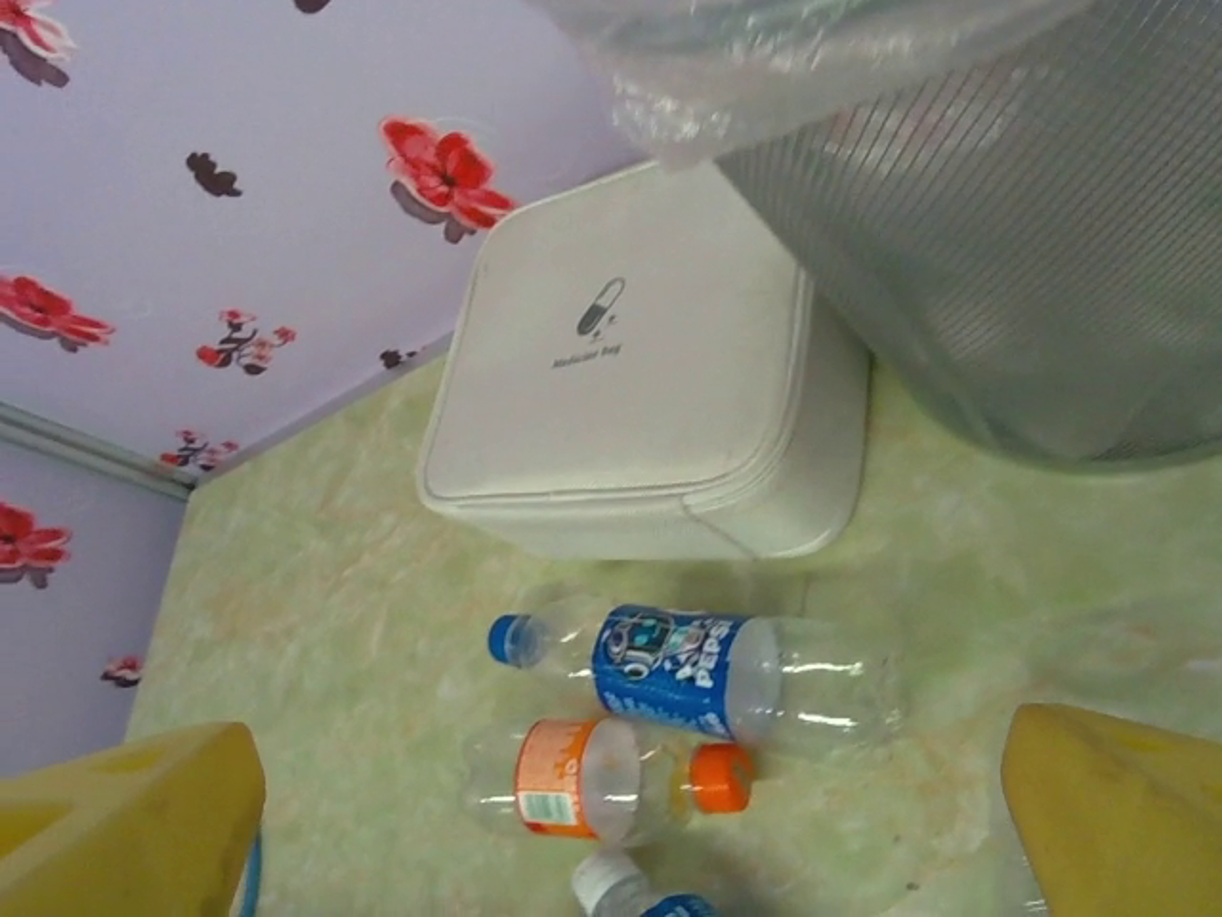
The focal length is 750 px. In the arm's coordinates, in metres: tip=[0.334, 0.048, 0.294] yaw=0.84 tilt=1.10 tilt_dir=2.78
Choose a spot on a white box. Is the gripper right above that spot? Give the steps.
White box: pixel (652, 400)
Spot straight below the gripper: (1046, 850)
Gap right in the image ≈ -0.106 m
Gap up in the image ≈ 0.204 m
Image right, in the arm's axes = (cos(yaw), sin(yaw)) = (cos(0.84), sin(0.84)) = (0.667, 0.745)
Image up, in the arm's axes = (-sin(yaw), cos(yaw)) = (-0.745, 0.667)
Move = gap right * image right + gap up * image up = -0.106 * (0.667, 0.745) + 0.204 * (-0.745, 0.667) = (-0.223, 0.057) m
Goal = tip + move = (0.334, 0.048) + (-0.223, 0.057) = (0.111, 0.105) m
Distance to move = sqrt((-0.223)^2 + 0.057^2) = 0.230 m
Lined up (within 0.02 m)? 0.230 >= 0.02, so no
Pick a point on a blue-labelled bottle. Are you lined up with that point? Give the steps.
Blue-labelled bottle: pixel (791, 686)
Spot straight below the gripper: (1046, 850)
Gap right in the image ≈ -0.071 m
Gap up in the image ≈ 0.064 m
Image right, in the arm's axes = (cos(yaw), sin(yaw)) = (cos(0.84), sin(0.84)) = (0.667, 0.745)
Image up, in the arm's axes = (-sin(yaw), cos(yaw)) = (-0.745, 0.667)
Move = gap right * image right + gap up * image up = -0.071 * (0.667, 0.745) + 0.064 * (-0.745, 0.667) = (-0.095, -0.010) m
Goal = tip + move = (0.334, 0.048) + (-0.095, -0.010) = (0.239, 0.038) m
Distance to move = sqrt((-0.095)^2 + (-0.010)^2) = 0.096 m
Lined up (within 0.02 m)? 0.096 >= 0.02, so no
